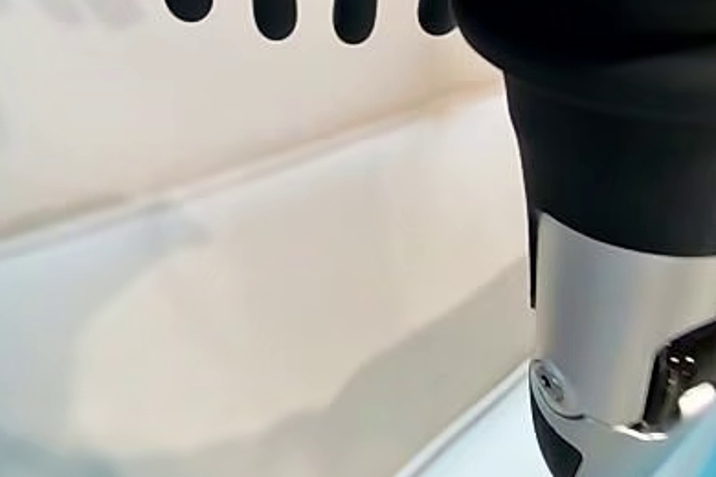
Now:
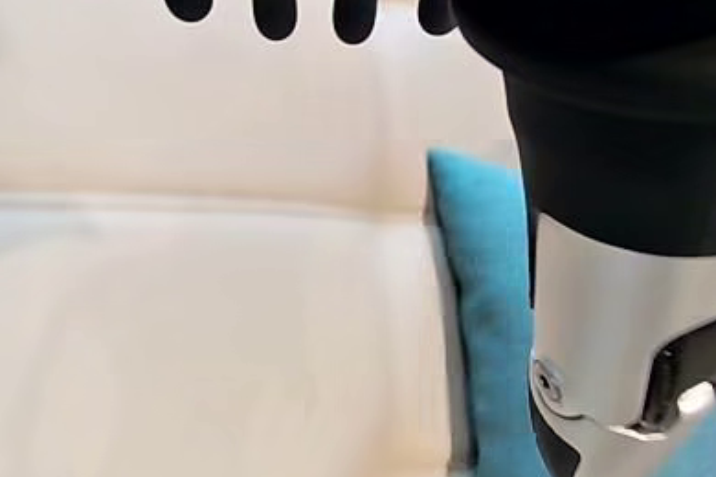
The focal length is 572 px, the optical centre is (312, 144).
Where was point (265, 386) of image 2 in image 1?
out of view
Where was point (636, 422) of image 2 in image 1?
on the gripper
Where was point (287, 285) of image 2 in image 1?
out of view
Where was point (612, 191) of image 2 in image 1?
on the gripper
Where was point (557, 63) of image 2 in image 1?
on the gripper
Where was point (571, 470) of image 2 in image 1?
on the gripper
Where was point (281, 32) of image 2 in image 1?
on the gripper
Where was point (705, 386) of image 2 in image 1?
on the gripper
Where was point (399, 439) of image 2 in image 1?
hidden
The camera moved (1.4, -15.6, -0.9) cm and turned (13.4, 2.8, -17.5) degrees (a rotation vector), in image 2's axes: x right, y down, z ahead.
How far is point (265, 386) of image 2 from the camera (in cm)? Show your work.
Same point in image 1: out of view, so can't triangulate
Estimated depth ≈ 31.1 cm
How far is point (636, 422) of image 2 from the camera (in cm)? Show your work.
Same point in image 1: it moves with the camera, so can't triangulate
Estimated depth ≈ 7.6 cm
